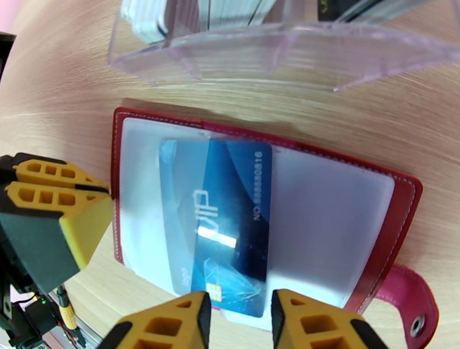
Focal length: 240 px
State whether the fingertips appear to the right or left of the red wallet at (387, 281) in the image.
left
To line the gripper up with the blue vip card at (216, 182) along the image's horizontal axis, should it move left or right?
left
Using the red wallet at (387, 281) as the origin, is the blue vip card at (216, 182) up or down along the image's vertical axis?
up
